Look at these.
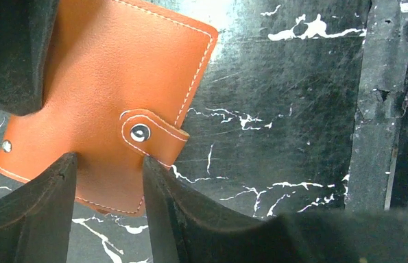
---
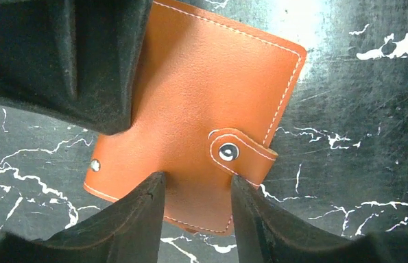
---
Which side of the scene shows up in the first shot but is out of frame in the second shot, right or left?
right
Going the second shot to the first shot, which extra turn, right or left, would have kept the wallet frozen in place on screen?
left
